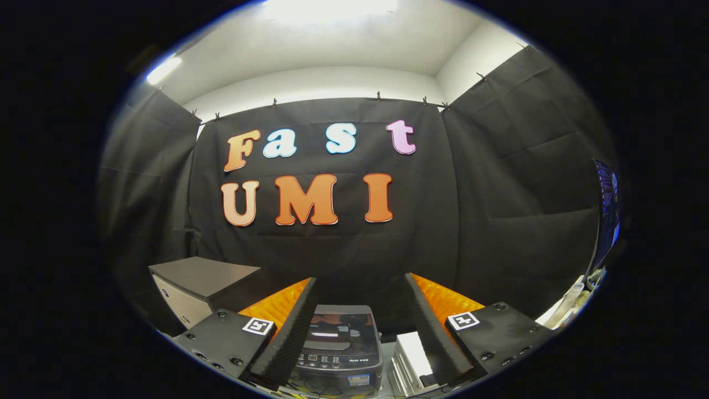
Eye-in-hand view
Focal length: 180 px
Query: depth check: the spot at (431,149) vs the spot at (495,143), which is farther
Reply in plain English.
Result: Checking the spot at (431,149) against the spot at (495,143), the farther from the camera turns out to be the spot at (431,149).
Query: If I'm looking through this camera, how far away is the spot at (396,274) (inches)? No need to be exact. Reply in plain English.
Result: The z-distance from the camera to the spot at (396,274) is 41 inches.
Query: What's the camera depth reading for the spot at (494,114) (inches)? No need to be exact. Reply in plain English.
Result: In this image, the depth of the spot at (494,114) is roughly 28 inches.
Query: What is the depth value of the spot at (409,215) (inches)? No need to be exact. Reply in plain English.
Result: Seen from the camera, the spot at (409,215) lies at a depth of 42 inches.
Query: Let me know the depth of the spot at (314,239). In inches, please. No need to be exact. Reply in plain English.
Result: By my estimate, the spot at (314,239) is 39 inches from the camera.
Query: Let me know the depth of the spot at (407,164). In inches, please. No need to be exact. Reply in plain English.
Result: The camera's distance to the spot at (407,164) comes out to 43 inches.
